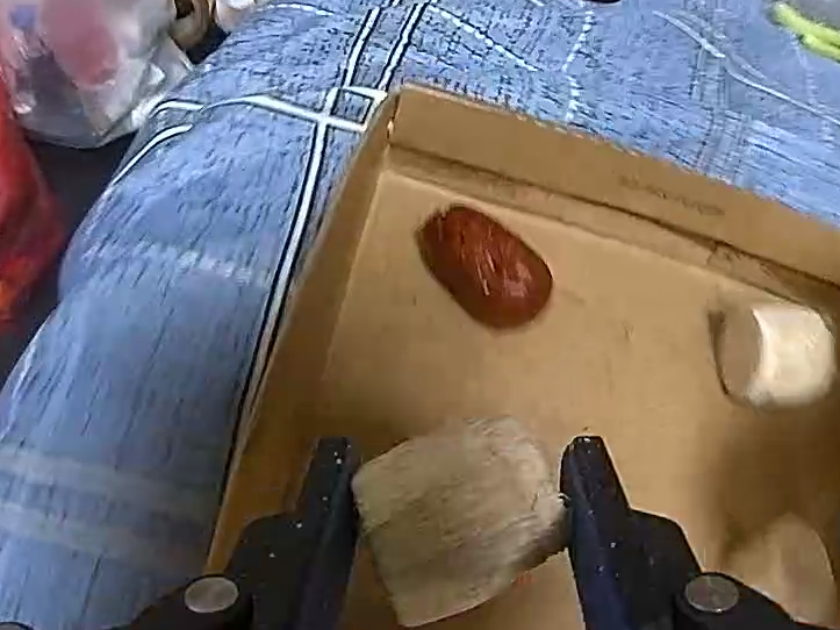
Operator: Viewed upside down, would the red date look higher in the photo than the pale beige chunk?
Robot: no
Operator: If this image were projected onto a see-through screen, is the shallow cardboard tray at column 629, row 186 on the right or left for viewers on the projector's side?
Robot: right
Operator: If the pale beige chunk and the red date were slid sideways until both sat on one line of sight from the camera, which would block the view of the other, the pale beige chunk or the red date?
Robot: the pale beige chunk
